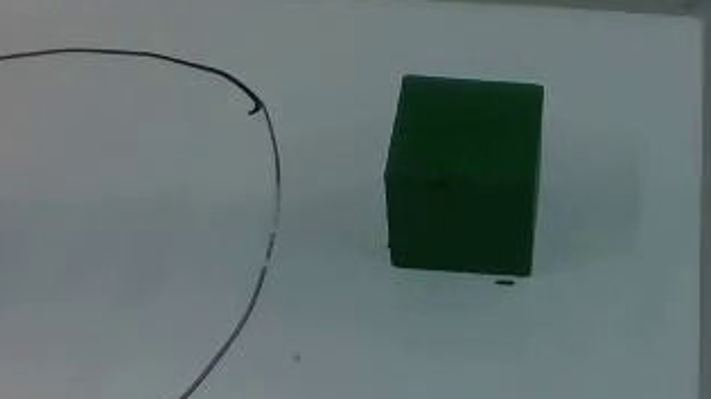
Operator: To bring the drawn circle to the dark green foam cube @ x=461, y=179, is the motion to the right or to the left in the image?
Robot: Right.
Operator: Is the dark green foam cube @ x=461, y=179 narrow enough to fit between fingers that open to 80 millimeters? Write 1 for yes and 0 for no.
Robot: 1
